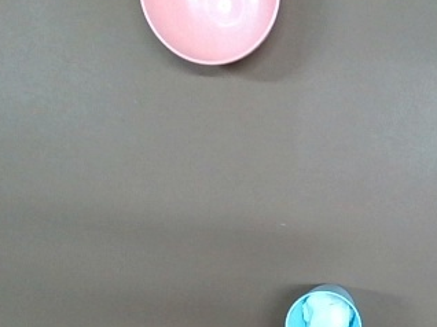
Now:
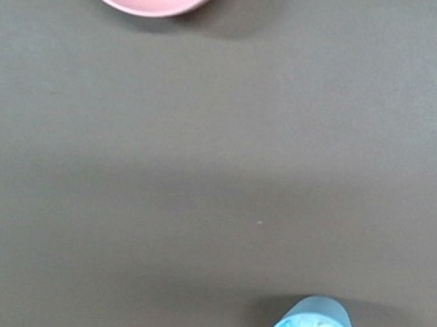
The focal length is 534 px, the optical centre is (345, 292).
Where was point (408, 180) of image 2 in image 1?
[402, 192]
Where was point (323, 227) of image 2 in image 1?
[334, 228]
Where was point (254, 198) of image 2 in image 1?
[280, 205]
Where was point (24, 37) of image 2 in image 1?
[104, 78]
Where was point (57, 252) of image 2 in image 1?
[117, 246]
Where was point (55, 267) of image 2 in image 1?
[115, 259]
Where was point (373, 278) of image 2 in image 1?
[373, 270]
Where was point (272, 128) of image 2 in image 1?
[296, 150]
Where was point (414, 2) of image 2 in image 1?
[407, 56]
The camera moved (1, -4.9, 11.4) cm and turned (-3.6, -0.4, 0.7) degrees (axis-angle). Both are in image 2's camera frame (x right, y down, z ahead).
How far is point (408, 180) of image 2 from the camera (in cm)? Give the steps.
Match in image 1: (402, 192)
Lens distortion: small
Without the rotation = (402, 192) rotated by (3.6, 0.4, -0.7) degrees = (405, 156)
Parallax in y = 156 − 180 = -24 px
Pixels from centre = 156 − 292 = -136 px
Depth = (focal length × move down − pixels from centre × move ahead) ÷ parallax = (534 × (-4.9) − (-136) × 11.4) ÷ (-24) = (-2616.6 − (-1550.4)) ÷ (-24) = -1066.2 ÷ (-24) = 44.4 cm
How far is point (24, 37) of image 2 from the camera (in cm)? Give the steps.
Match in image 1: (104, 78)
Lens distortion: too large to triangulate
Depth by eye ≈ 43.7 cm
